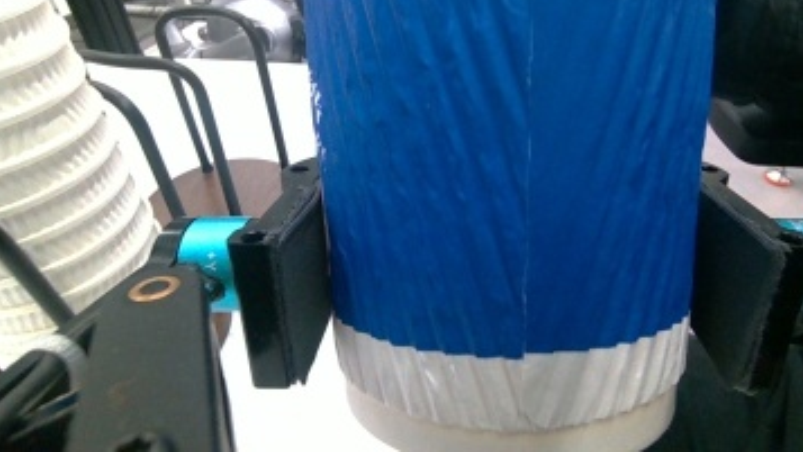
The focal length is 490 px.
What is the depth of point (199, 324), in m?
0.060
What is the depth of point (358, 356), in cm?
8.0
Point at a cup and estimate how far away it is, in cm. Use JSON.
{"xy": [511, 163], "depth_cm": 6.1}
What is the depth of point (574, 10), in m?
0.057
